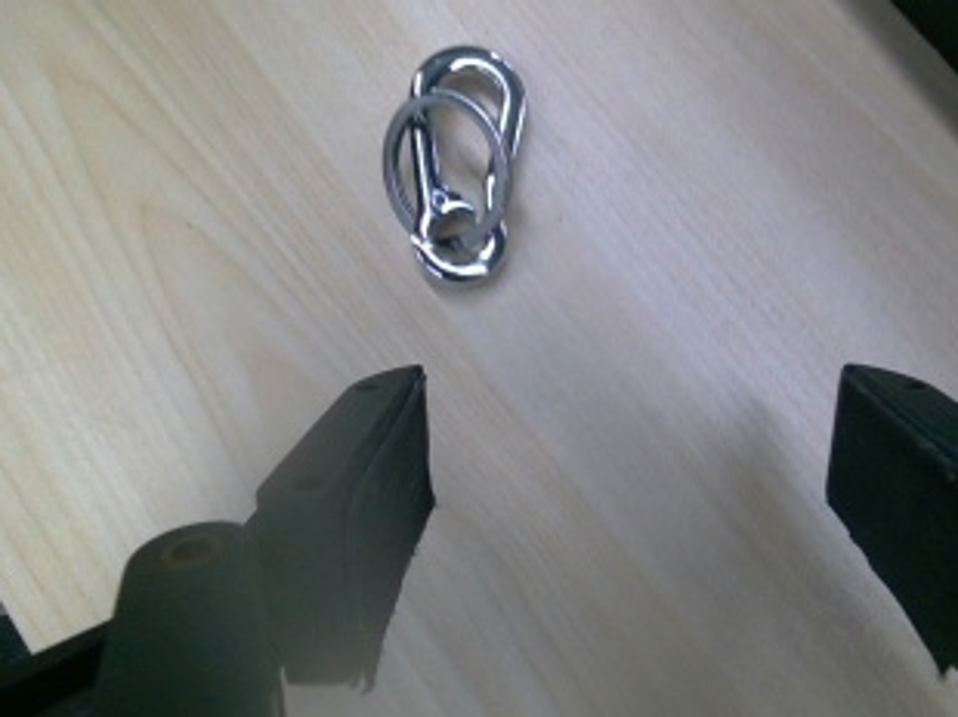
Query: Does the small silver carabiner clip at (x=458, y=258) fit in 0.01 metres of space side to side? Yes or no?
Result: no
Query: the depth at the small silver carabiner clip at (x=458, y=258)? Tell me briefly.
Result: Approximately 0.134 metres.
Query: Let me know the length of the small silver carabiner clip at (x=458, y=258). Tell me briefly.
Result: Roughly 0.046 metres.
